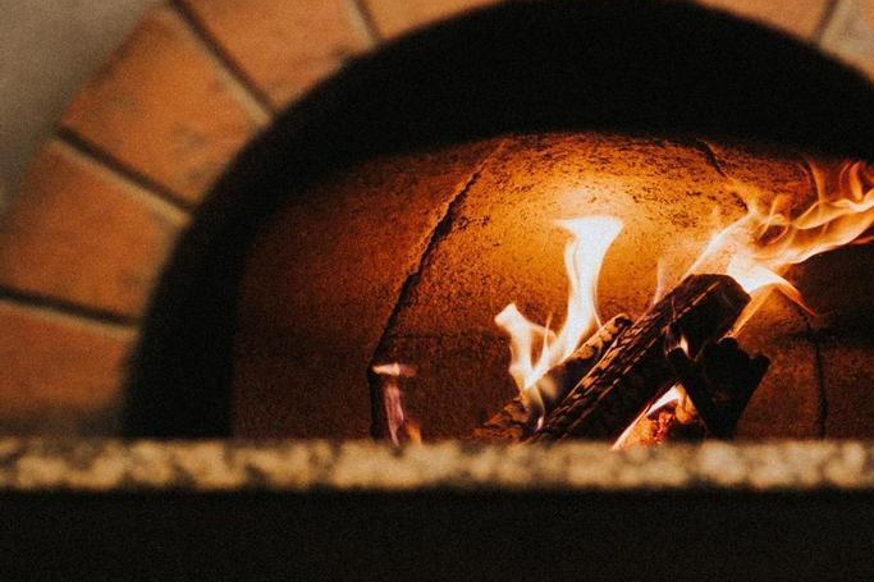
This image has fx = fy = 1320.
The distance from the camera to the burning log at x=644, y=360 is 1.208m.
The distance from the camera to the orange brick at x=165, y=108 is 0.975m.
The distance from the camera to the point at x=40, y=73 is 0.999m.
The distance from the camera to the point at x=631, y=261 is 1.392m.
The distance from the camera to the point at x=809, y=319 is 1.382m.
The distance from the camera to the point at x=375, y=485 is 0.796m.
